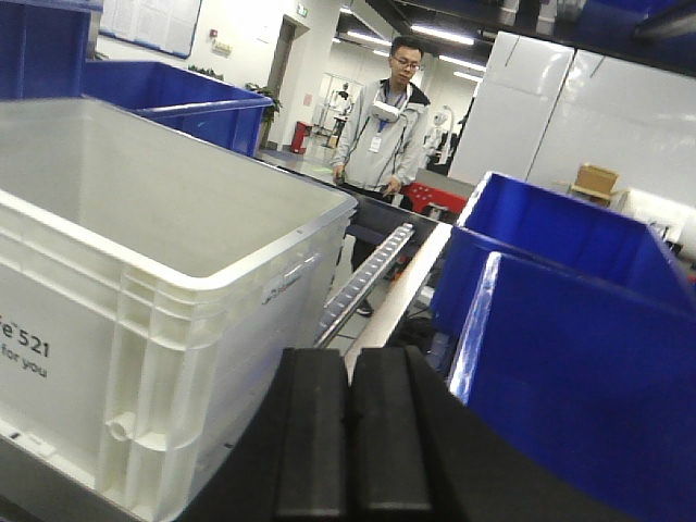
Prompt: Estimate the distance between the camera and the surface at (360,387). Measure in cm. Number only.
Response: 10.3

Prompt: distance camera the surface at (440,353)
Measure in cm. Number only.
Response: 79.5

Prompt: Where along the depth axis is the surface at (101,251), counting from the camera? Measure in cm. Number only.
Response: 29.2

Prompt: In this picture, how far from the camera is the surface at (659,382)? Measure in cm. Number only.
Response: 66.4

